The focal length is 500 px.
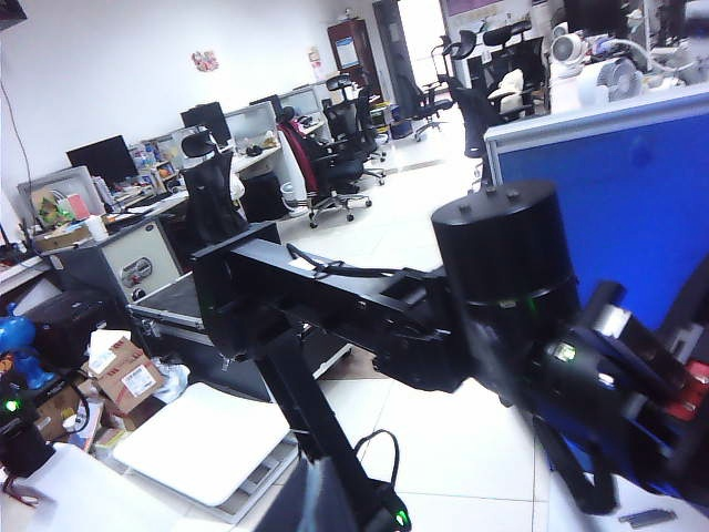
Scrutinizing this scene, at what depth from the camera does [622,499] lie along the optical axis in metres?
0.608

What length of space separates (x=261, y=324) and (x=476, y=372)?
0.243m

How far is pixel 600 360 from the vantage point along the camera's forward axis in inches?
6.56

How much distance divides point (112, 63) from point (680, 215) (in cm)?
408.7

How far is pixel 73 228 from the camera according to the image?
273.6 centimetres

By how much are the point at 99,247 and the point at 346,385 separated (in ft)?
4.878

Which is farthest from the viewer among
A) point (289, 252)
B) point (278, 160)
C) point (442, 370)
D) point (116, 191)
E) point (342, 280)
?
point (278, 160)

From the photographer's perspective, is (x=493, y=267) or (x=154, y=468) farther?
(x=154, y=468)

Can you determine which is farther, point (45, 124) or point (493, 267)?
point (45, 124)

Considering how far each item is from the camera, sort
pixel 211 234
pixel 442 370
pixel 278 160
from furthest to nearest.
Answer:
pixel 278 160 → pixel 211 234 → pixel 442 370

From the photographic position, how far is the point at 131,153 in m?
3.662

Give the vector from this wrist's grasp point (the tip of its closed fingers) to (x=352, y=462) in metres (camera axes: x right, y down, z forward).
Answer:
(0.001, 0.164, 0.416)

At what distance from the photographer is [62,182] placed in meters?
3.101

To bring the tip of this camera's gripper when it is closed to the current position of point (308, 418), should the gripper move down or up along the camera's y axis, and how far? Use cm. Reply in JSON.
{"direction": "down", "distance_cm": 11.1}

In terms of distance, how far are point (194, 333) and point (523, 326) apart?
1.953m

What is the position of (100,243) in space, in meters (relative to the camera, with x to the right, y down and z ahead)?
(-1.321, -0.107, 2.566)

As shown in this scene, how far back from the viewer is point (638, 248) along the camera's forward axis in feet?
1.573

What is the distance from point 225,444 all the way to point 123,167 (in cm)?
261.8

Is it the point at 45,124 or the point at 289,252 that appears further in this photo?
the point at 45,124

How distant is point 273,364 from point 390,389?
1492mm

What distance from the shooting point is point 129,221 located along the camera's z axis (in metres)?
2.927

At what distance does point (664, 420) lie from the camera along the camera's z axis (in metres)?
0.159

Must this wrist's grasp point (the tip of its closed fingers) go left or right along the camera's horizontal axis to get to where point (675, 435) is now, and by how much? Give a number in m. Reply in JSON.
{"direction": "right", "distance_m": 0.106}

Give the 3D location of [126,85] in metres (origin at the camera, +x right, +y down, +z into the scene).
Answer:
(-1.733, -1.321, 3.749)

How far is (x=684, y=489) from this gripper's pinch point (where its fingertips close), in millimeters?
127

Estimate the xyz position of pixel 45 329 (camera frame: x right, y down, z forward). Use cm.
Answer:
(-141.3, 29.3, 227.1)

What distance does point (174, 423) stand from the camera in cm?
188.2
